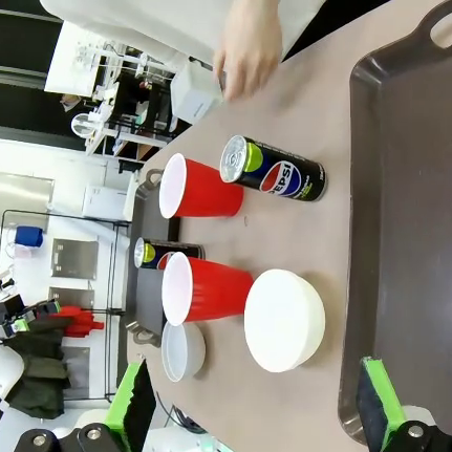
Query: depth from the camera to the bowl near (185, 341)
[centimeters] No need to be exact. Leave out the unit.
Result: 61
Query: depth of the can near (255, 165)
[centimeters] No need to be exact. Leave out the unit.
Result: 37
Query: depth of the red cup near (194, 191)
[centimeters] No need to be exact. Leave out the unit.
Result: 52
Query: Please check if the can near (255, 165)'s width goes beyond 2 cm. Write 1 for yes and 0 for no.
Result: 1
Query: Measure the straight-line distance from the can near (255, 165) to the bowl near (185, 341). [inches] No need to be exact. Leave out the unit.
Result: 14
